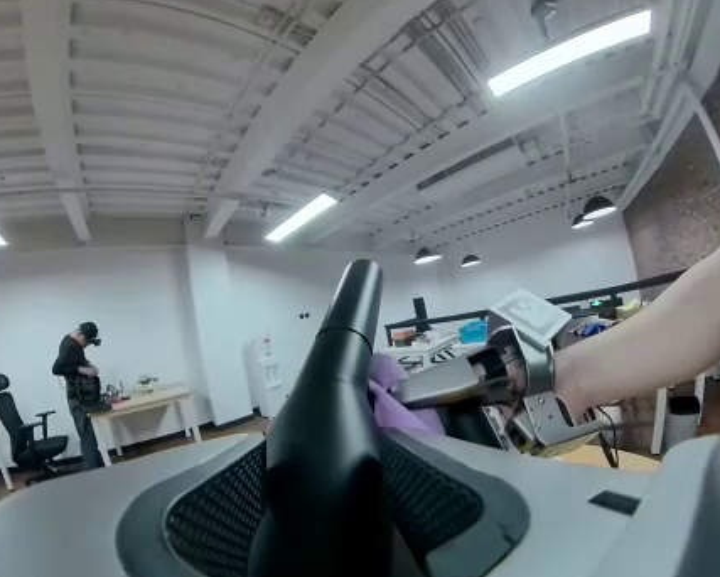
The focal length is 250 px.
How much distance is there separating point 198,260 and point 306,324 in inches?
79.01

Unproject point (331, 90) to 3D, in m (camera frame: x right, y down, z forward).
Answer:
(-0.155, -1.319, 1.449)

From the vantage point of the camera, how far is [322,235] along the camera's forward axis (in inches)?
165.71

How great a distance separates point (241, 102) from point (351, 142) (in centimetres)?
121.8

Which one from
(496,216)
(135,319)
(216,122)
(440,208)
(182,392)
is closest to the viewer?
(216,122)

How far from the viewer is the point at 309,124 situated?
2111mm

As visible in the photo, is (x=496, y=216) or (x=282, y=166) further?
(x=496, y=216)

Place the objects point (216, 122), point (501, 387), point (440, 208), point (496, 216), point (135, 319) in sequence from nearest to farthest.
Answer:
point (501, 387)
point (216, 122)
point (135, 319)
point (440, 208)
point (496, 216)

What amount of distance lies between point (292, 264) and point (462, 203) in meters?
3.146

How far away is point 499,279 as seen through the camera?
5271 millimetres

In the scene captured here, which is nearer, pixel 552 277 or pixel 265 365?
pixel 265 365

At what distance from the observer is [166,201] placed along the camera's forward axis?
2.490 meters

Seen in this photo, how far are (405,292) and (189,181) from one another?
4604 millimetres

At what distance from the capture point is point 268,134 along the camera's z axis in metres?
1.704

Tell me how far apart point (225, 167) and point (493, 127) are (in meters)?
2.849

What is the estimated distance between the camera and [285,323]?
12.800 ft

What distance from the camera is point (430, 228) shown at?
5.563 m

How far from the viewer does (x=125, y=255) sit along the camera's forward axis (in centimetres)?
234.2

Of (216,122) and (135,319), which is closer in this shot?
(216,122)

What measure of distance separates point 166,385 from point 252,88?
124.84 inches

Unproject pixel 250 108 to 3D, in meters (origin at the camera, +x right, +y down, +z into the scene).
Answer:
(-0.861, -1.511, 1.746)

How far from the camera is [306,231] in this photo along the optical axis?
4.402 metres

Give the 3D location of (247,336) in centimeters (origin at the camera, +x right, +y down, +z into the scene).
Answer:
(-160.9, 68.7, 336.4)
